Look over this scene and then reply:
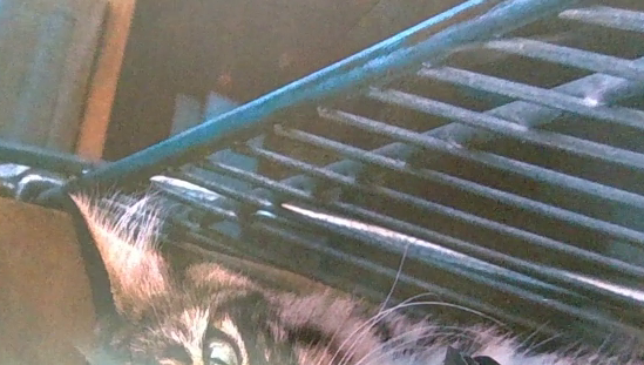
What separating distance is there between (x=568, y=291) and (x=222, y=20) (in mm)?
93

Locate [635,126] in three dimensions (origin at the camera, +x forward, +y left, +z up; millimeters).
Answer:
(90, -53, 9)

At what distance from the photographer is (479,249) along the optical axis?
97 mm

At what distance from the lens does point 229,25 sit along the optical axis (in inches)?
4.67

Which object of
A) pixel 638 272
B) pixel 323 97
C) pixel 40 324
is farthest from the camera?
pixel 40 324

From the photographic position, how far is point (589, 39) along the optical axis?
9.3 centimetres

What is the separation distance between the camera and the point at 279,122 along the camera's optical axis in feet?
0.371

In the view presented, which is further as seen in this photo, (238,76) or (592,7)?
(238,76)

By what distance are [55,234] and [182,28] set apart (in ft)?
0.211

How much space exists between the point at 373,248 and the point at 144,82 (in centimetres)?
7.0

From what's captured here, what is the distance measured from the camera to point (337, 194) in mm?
107

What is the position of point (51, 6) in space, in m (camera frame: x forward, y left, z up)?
(0.135, 0.073, 0.047)

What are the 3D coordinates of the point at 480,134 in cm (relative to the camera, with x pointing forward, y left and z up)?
(9.8, -3.0, 0.9)

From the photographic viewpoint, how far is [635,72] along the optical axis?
90mm

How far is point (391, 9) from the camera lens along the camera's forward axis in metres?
0.106

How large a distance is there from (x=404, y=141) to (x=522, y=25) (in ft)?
0.097

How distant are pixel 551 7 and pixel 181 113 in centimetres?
8.1

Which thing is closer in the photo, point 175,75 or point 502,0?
point 502,0

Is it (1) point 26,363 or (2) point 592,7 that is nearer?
(2) point 592,7

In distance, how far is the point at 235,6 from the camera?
11.8 cm

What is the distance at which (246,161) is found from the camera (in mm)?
115

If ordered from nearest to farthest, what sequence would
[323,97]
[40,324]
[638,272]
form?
[638,272] < [323,97] < [40,324]

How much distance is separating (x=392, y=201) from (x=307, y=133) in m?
0.024
